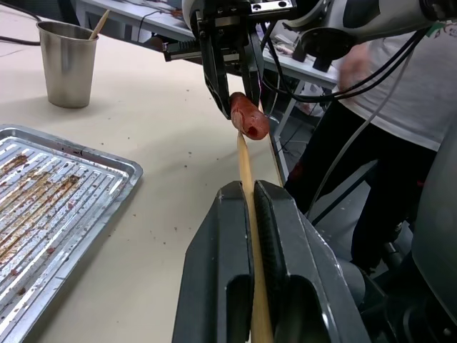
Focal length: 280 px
Looking at this picture, how long is the cup at column 67, row 48?
Answer: It's 9.8 cm long.
Which has the lower depth value, the wooden skewer at column 103, row 18 or the tray at column 62, row 187?
Answer: The tray.
What is the distance between the wooden skewer at column 103, row 18 and the cup at column 67, row 48, measured point to point?
Answer: Roughly 6.3 cm.
